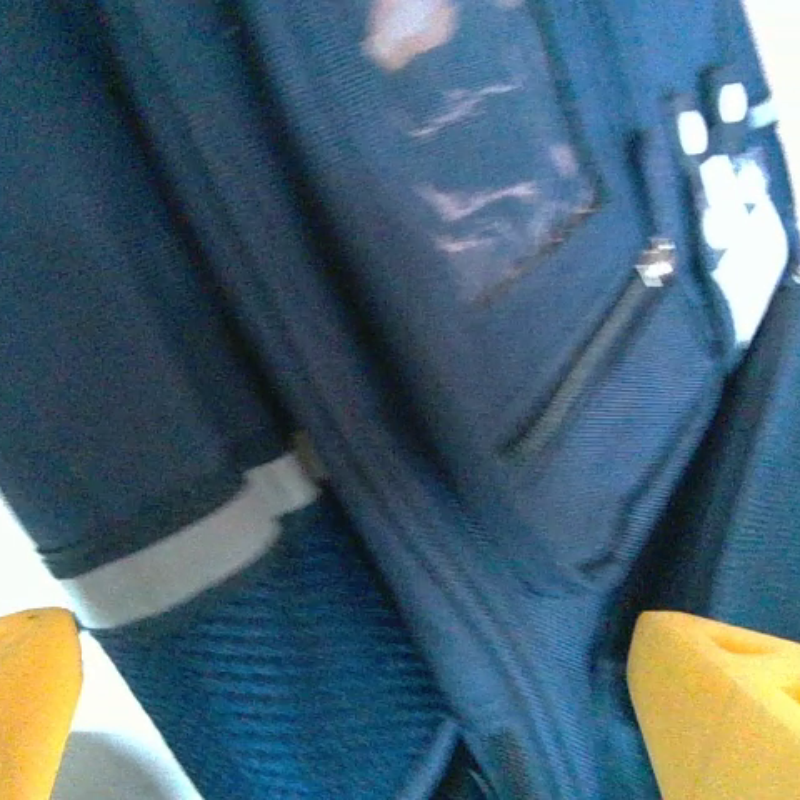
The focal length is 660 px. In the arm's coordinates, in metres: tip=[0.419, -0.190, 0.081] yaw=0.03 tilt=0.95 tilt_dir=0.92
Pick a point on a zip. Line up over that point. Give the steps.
Zip: pixel (654, 270)
Where the gripper would land: (266, 630)
Offset right in the picture ≈ 0.113 m
Offset up in the picture ≈ 0.091 m
Picture right, in the arm's axes = (cos(yaw), sin(yaw)) = (cos(0.03), sin(0.03)) = (1.000, 0.030)
Picture up, in the arm's axes = (-sin(yaw), cos(yaw)) = (-0.030, 1.000)
Move = offset right × picture right + offset up × picture up = 0.113 × (1.000, 0.030) + 0.091 × (-0.030, 1.000) = (0.110, 0.094) m
New position = tip + move = (0.419, -0.190) + (0.110, 0.094) = (0.529, -0.096) m
Distance to move = √(0.110² + 0.094²) = 0.145 m
Lined up before moving (within 0.02 m)? 0.145 ≥ 0.02, so no
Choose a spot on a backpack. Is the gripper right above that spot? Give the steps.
Backpack: pixel (387, 345)
Where the gripper would land: (266, 630)
Offset right in the picture ≈ 0.013 m
Offset up in the picture ≈ 0.049 m
Picture right, in the arm's axes = (cos(yaw), sin(yaw)) = (cos(0.03), sin(0.03)) = (1.000, 0.030)
Picture up, in the arm's axes = (-sin(yaw), cos(yaw)) = (-0.030, 1.000)
Move = offset right × picture right + offset up × picture up = 0.013 × (1.000, 0.030) + 0.049 × (-0.030, 1.000) = (0.012, 0.049) m
New position = tip + move = (0.419, -0.190) + (0.012, 0.049) = (0.431, -0.141) m
Distance to move = √(0.012² + 0.049²) = 0.050 m
Lined up (within 0.02 m)? 0.050 ≥ 0.02, so no
